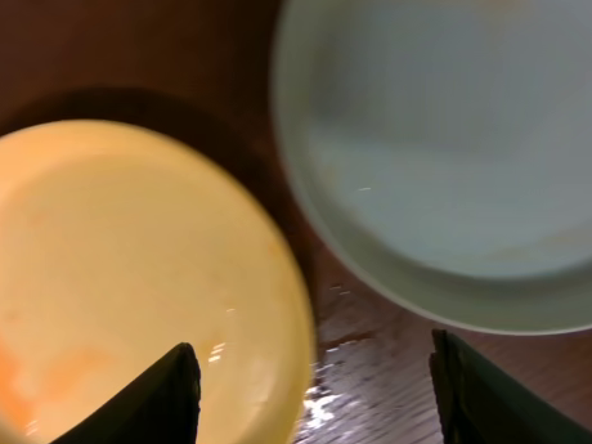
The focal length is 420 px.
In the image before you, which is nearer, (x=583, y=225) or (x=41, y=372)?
(x=583, y=225)

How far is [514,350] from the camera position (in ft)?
0.59

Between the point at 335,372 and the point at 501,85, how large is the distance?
141 mm

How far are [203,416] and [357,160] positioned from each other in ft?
0.45

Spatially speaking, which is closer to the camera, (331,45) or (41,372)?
(331,45)

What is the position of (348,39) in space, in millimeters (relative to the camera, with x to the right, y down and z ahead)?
(21, -74, 168)

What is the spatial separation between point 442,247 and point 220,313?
101 millimetres

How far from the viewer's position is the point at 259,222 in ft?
0.59

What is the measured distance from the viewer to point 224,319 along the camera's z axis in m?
0.19

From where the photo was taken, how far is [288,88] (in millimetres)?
174

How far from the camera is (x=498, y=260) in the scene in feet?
0.57

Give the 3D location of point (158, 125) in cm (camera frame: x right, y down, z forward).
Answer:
(-5.9, -4.2, 18.2)

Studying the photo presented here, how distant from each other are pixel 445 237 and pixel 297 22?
0.11 m

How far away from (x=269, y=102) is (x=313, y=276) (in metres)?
0.08

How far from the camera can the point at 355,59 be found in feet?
0.56

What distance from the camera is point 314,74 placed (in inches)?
6.76

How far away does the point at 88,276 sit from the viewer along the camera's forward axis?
0.634ft

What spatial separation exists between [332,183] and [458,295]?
0.07 meters

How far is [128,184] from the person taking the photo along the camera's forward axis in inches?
7.28

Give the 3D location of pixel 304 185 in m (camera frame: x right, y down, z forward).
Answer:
(0.004, -0.015, 0.179)
